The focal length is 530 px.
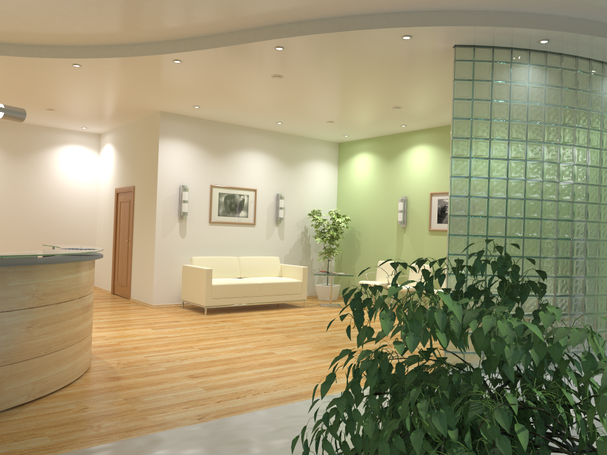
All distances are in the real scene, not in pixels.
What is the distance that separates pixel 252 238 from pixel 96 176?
3.97 metres

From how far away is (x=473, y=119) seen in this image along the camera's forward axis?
5.39m

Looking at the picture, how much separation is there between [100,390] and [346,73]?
14.6ft

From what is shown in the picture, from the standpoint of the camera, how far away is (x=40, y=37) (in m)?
6.01

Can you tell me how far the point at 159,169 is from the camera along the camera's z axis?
8944mm

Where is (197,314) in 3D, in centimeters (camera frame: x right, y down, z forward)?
(-170, 139, 842)

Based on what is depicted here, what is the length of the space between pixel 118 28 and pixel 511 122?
168 inches

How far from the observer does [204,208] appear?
9.48 m

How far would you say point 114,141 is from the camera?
1070 centimetres

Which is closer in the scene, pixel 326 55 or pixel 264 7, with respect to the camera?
pixel 264 7

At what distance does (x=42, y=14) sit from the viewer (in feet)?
17.6

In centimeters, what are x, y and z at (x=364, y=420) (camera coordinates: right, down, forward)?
(6, 20, 55)

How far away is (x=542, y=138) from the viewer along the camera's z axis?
547 cm

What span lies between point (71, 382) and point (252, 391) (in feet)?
5.19

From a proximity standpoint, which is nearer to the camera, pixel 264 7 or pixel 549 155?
pixel 264 7

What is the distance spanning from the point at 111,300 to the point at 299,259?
3709mm

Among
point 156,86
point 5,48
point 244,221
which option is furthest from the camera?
point 244,221

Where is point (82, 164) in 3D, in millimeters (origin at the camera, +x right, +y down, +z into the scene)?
(-4716, -1336, 11227)

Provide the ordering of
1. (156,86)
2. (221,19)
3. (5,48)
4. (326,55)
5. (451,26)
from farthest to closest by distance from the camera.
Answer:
1. (156,86)
2. (5,48)
3. (326,55)
4. (221,19)
5. (451,26)

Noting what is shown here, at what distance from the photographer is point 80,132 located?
11.2m

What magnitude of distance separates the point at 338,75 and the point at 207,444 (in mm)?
4712

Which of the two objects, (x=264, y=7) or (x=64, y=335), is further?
(x=264, y=7)

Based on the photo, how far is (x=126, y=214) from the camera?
1005 centimetres
